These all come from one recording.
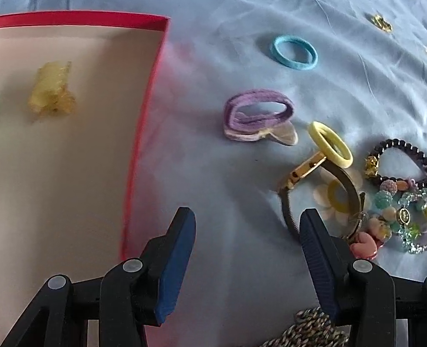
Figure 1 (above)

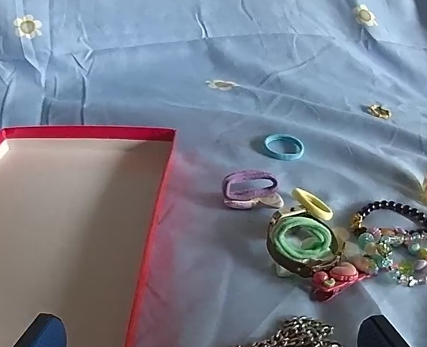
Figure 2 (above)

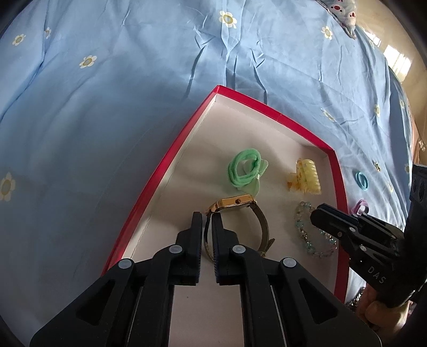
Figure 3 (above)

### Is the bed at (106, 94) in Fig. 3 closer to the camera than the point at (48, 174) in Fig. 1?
no

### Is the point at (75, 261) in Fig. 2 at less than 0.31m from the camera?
yes

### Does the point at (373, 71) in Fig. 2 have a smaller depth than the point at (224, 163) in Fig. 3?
no

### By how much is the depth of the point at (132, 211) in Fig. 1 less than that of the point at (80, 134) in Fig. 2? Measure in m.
0.218

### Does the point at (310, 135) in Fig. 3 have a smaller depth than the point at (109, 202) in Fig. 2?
yes

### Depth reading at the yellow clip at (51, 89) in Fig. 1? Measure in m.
0.143

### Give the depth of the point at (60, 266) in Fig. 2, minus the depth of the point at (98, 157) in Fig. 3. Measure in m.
0.087

